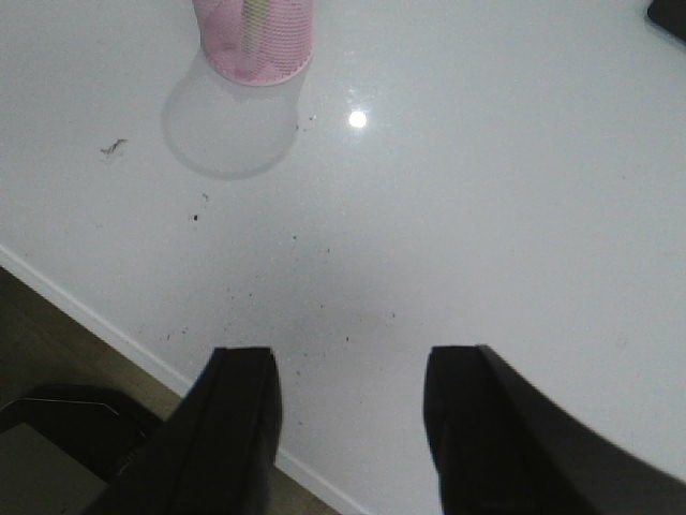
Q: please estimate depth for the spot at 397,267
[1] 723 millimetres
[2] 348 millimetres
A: 2
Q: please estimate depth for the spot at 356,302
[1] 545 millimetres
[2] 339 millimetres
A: 2
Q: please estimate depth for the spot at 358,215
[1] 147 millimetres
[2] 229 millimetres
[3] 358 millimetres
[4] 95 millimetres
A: 3
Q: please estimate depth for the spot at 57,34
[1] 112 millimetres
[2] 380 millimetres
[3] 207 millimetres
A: 2
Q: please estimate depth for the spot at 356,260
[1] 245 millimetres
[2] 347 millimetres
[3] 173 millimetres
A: 2
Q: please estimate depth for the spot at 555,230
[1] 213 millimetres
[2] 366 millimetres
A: 2
